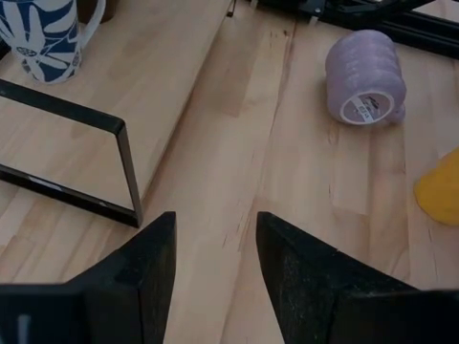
How far does the hand have to reach forward to get level with the white blue-patterned mug (metres)? Answer in JSON.
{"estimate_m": 0.222}

Is the black-framed rack @ (83, 115) beyond where the jaws end up after a 0.05m advance along their pointing direction? Answer in JSON.
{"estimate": true}

Test item: indicate whether the black-framed rack @ (83, 115) is located left or right of the gripper. Answer in JSON.
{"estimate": "left"}

The white blue-patterned mug is the target. How far do I shift sideways and vertically to align (metres)? Answer in JSON. Use signs: + is left and down.
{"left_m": 0.158, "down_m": -0.091}

The black-framed rack @ (83, 115) relative to the end effector axis, up/down, as seen from the wrist camera (metres)? Answer in JSON. Positive means down.
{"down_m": -0.027}

